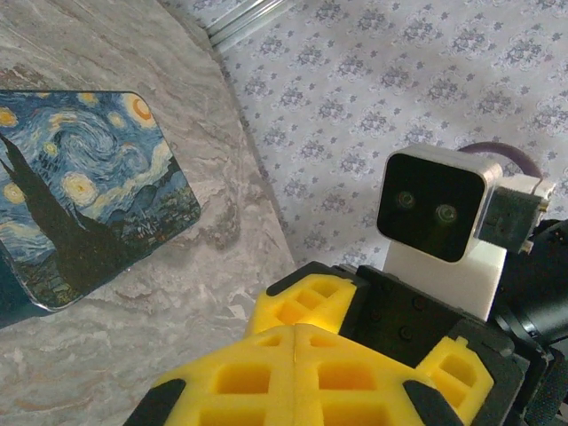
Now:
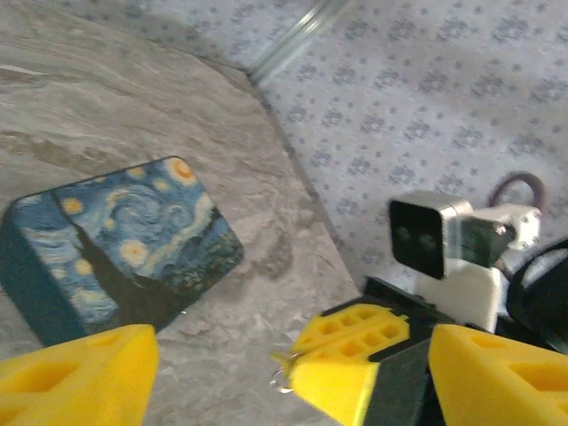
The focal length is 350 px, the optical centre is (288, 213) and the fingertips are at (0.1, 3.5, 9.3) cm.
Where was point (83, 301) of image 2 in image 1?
[11, 234]
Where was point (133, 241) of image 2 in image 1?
[79, 176]
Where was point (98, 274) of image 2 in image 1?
[32, 206]
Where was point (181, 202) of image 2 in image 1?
[137, 144]
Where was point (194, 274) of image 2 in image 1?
[147, 225]
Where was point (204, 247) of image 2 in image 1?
[159, 198]
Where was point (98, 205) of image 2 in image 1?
[37, 124]
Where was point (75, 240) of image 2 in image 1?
[5, 159]
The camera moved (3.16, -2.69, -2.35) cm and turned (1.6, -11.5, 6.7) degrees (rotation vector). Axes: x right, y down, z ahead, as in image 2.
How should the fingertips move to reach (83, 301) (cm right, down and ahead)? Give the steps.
Same point in image 1: (11, 234)
Lens distortion: small
Without the rotation = (11, 234) rotated by (-1.6, 11.5, -6.7) degrees = (114, 265)
Parallax in y = 265 - 301 = -36 px
Pixels from centre = 265 - 213 = 52 px
Depth = (focal length · move down - pixels from centre · move ahead) / parallax = (350 · (-2.69) - 52 · (-2.35)) / (-36) = (-941.5 - (-122.2)) / (-36) = -819.3 / (-36) = 22.8 cm
Right of the camera ≈ -13.5 cm
Down from the camera ≈ 5.8 cm
Offset = (right, down, depth) - fingertips = (-13.5, 5.8, 22.8) - (0.1, 3.5, 9.3) = (-13.6, 2.3, 13.5) cm
Would closing now pinch that exact spot? no
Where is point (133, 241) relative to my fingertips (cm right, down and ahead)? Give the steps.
Same point in image 1: (79, 176)
Lens distortion: small
Without the rotation = (79, 176) rotated by (-1.6, 11.5, -6.7) degrees = (163, 207)
Parallax in y = 207 - 241 = -34 px
Pixels from centre = 207 - 213 = -6 px
Depth = (focal length · move down - pixels from centre · move ahead) / parallax = (350 · (-2.69) - (-6) · (-2.35)) / (-34) = (-941.5 - 14.1) / (-34) = -955.6 / (-34) = 28.1 cm
Right of the camera = (x - centre x) · depth / focal length = (133 - 288) · 28.1 / 350 = -12.4 cm
Down from the camera = (y - centre y) · depth / focal length = (241 - 213) · 28.1 / 350 = 2.2 cm
Offset = (right, down, depth) - fingertips = (-12.4, 2.2, 28.1) - (0.1, 3.5, 9.3) = (-12.5, -1.3, 18.8) cm
Would closing now pinch that exact spot? no
